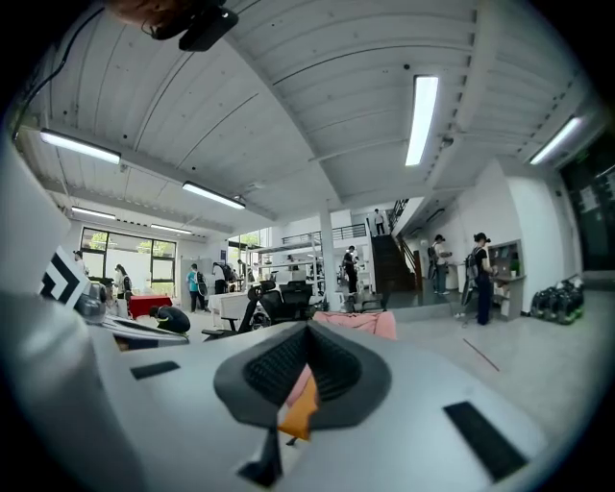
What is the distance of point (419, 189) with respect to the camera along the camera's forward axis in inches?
108.47

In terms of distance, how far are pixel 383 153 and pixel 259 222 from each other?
150.66 inches

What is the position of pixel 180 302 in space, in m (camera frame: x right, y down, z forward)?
(-4.659, 2.027, 4.148)

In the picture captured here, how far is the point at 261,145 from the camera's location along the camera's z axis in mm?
1776

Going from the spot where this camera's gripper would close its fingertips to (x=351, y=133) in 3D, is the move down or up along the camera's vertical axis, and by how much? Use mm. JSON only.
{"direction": "up", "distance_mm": 1607}

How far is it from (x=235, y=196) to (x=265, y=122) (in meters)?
1.42

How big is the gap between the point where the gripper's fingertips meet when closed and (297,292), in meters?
2.47

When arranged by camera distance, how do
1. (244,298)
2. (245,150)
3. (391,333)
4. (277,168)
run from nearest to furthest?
(391,333) < (245,150) < (277,168) < (244,298)

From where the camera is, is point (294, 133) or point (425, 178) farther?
point (425, 178)

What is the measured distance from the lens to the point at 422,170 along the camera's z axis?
7.546ft

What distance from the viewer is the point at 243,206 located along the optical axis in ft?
9.07

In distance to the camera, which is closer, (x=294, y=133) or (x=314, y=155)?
(x=294, y=133)

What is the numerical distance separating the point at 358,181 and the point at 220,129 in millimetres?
2616

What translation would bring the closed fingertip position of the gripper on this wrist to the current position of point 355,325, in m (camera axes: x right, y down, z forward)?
(0.399, 0.587, 0.969)

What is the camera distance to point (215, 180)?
2379 millimetres

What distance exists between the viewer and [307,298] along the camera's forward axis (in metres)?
2.57

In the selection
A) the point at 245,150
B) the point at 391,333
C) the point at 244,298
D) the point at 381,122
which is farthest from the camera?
the point at 244,298

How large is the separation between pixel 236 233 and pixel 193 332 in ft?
11.07

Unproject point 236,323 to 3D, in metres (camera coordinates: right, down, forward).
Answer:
(-1.722, 1.874, 3.132)

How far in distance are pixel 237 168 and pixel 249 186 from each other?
576 millimetres

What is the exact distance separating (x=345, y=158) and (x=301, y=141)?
83.5 centimetres

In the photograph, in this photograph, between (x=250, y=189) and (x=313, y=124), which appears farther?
(x=250, y=189)

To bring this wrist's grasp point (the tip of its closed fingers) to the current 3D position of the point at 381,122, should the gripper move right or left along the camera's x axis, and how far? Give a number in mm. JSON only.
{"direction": "right", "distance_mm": 959}

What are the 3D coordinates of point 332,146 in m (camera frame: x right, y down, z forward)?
(0.370, -1.495, 1.894)

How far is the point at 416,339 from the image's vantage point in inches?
74.05

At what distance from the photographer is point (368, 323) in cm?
104.6

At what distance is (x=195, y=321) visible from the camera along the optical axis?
3187 mm
